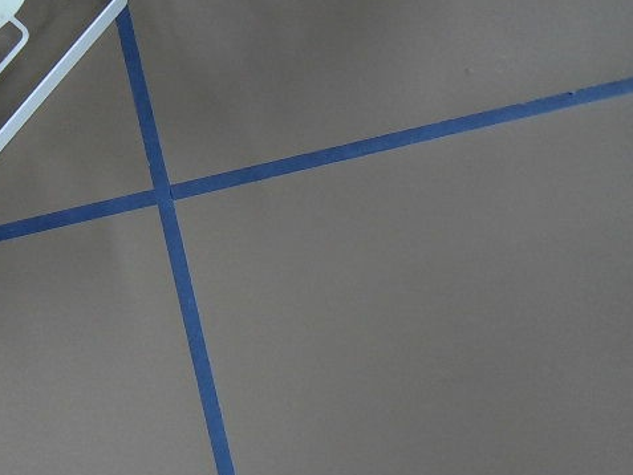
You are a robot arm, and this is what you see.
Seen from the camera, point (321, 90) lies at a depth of 39.1 cm.
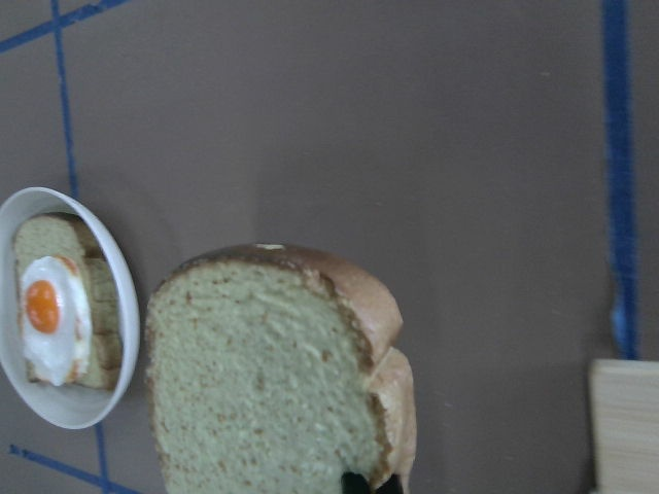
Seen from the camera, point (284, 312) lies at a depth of 13.7 cm.
